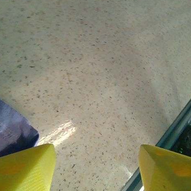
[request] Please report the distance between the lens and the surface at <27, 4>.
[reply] 15.3 centimetres
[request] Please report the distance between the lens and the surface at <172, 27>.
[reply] 34.6 centimetres
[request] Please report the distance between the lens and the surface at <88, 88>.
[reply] 20.5 centimetres
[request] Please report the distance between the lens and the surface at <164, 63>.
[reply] 32.9 centimetres
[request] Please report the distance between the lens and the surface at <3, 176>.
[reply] 6.0 centimetres
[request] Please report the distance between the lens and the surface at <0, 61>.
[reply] 14.0 centimetres
